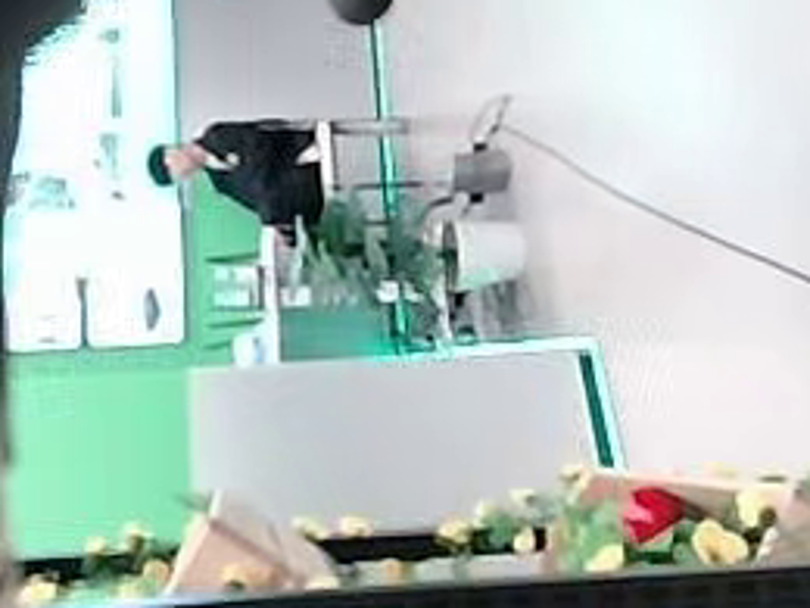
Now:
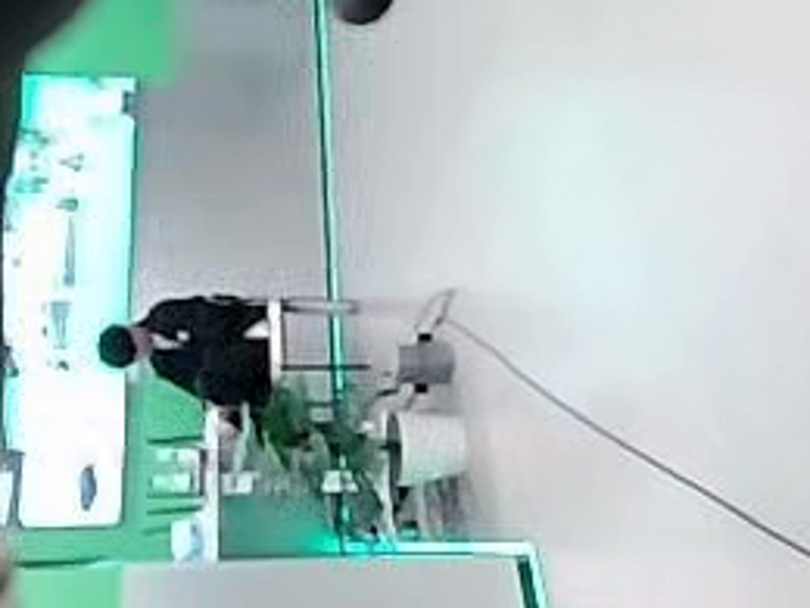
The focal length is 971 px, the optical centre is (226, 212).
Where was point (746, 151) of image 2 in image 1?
out of view
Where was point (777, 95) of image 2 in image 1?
out of view
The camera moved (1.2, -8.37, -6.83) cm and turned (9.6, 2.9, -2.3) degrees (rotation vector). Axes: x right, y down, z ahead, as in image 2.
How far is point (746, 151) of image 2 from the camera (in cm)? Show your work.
Same point in image 1: out of view, so can't triangulate
Estimated depth ≈ 166.2 cm
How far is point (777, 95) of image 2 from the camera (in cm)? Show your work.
Same point in image 1: out of view, so can't triangulate
Estimated depth ≈ 158.1 cm
